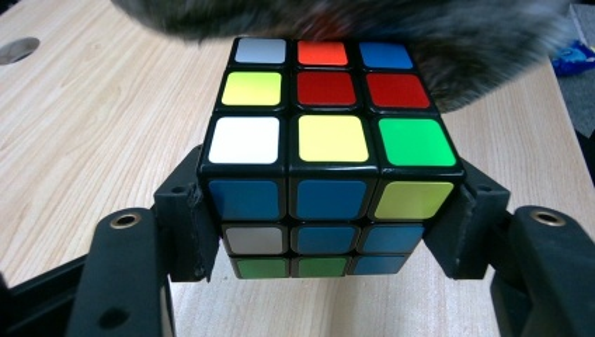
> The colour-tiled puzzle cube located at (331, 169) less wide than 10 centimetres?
Yes
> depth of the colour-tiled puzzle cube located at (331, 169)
About 2.9 inches
